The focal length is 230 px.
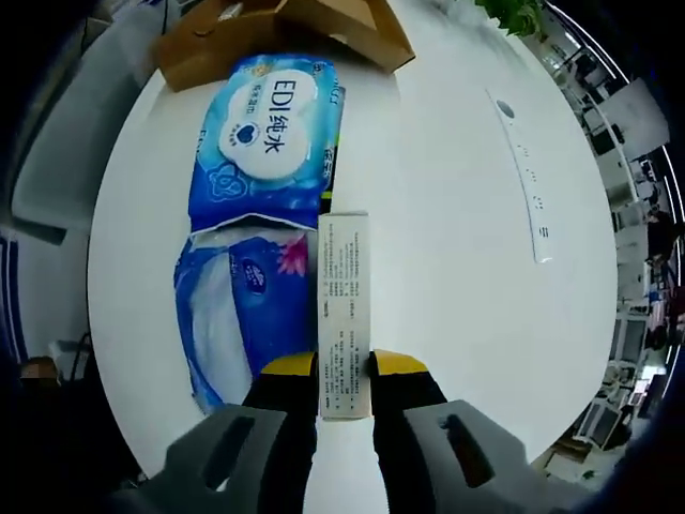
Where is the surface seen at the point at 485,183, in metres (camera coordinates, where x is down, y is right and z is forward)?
(-0.079, 0.160, 0.211)

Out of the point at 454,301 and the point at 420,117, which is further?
the point at 420,117

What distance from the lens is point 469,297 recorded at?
191mm

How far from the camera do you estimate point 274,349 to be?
0.112 m

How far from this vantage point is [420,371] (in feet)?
0.275

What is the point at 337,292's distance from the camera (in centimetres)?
11.4

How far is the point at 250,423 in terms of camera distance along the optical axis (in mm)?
50

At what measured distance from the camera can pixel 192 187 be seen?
137mm

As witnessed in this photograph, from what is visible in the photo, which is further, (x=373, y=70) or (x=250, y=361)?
(x=373, y=70)

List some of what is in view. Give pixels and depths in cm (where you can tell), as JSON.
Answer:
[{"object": "slim white carton", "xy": [345, 311], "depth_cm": 11.3}, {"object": "box", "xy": [268, 32]}, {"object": "white strip", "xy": [524, 177], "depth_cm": 22.6}]

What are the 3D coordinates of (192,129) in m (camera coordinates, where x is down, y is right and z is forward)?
(-0.135, -0.166, 0.178)

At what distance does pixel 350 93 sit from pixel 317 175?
0.447 feet

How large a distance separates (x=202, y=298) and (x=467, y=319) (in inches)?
8.58

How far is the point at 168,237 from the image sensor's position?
0.534 ft

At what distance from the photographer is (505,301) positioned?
19.7 cm

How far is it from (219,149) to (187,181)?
0.208 feet

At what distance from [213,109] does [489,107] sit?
0.363 m
